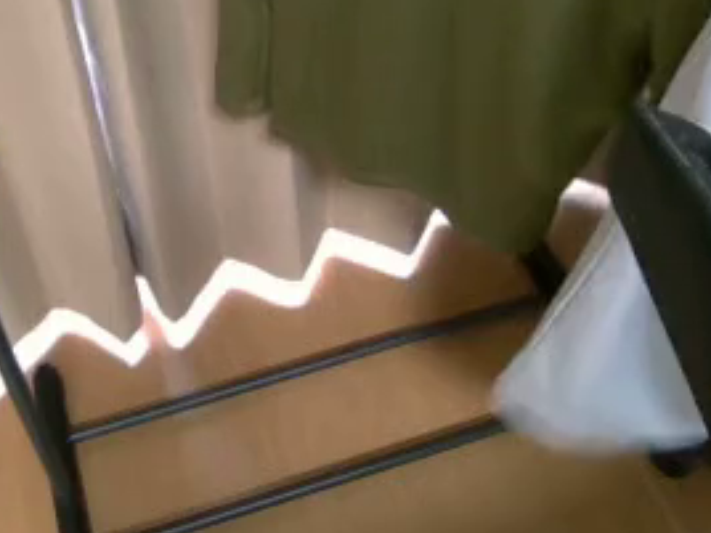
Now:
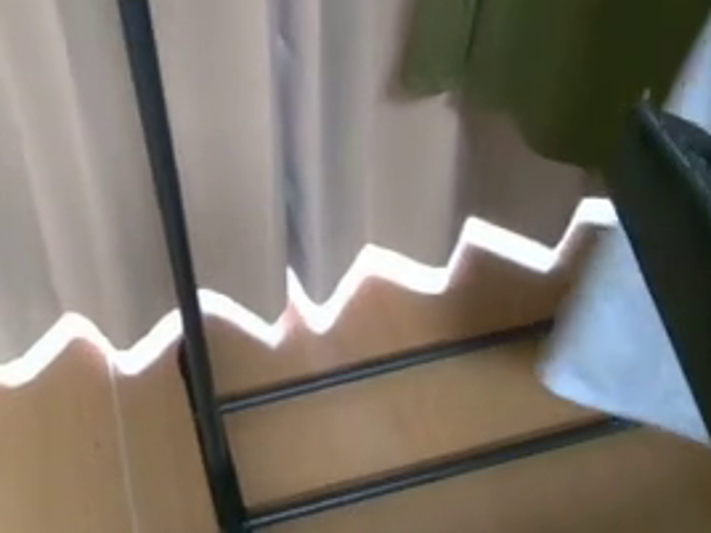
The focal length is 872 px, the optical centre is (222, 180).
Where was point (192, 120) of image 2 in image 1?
[14, 150]
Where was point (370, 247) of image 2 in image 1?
[229, 261]
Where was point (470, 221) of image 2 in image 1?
[329, 232]
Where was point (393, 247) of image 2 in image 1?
[249, 261]
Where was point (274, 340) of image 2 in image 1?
[133, 361]
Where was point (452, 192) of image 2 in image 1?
[296, 205]
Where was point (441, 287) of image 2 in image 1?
[301, 300]
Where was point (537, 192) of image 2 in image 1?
[383, 203]
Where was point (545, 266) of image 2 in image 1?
[404, 275]
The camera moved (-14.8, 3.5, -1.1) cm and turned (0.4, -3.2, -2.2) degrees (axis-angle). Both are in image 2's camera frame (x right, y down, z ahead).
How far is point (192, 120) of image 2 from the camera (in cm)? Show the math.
Same point in image 1: (14, 150)
Lens distortion: small
With the camera's turn undone = (14, 150) rotated by (-0.4, 3.2, 2.2) degrees = (66, 149)
Parallax in x = 66 - 192 = -126 px
Pixels from centre = 66 - 222 = -156 px
Depth = (focal length · move right - pixels from centre · move ahead) / parallax = (872 · (-14.8) - (-156) · (-1.1)) / (-126) = (-12905.6 - 171.6) / (-126) = -13077.2 / (-126) = 103.8 cm
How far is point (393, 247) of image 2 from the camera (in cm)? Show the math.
Same point in image 1: (249, 261)
Lens distortion: small
With the camera's turn undone = (249, 261) rotated by (-0.4, 3.2, 2.2) degrees = (295, 269)
Parallax in x = 295 - 393 = -98 px
Pixels from centre = 295 - 222 = 73 px
Depth = (focal length · move right - pixels from centre · move ahead) / parallax = (872 · (-14.8) - 73 · (-1.1)) / (-98) = (-12905.6 - (-80.3)) / (-98) = -12825.3 / (-98) = 130.9 cm
